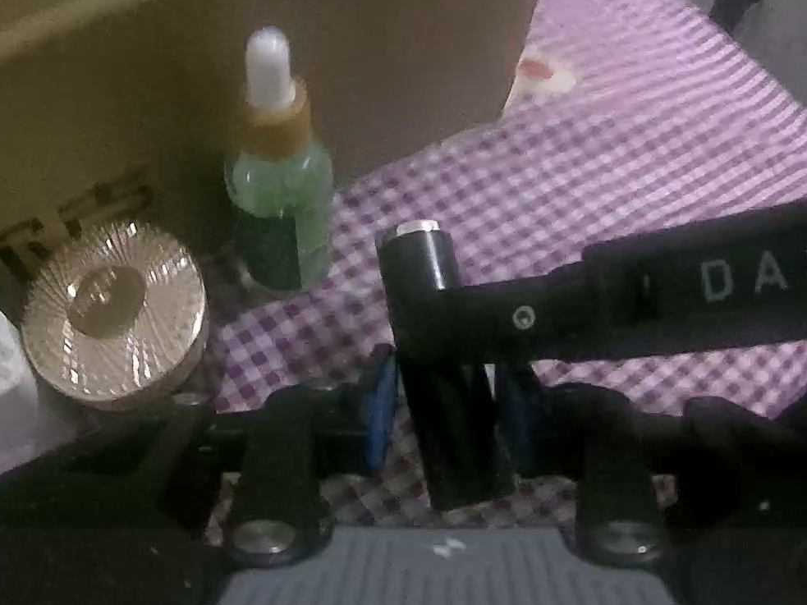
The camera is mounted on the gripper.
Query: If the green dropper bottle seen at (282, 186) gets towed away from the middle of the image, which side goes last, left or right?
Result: right
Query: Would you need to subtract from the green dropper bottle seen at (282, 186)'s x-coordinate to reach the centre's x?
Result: no
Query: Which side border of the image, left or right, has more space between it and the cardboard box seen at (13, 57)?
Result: right
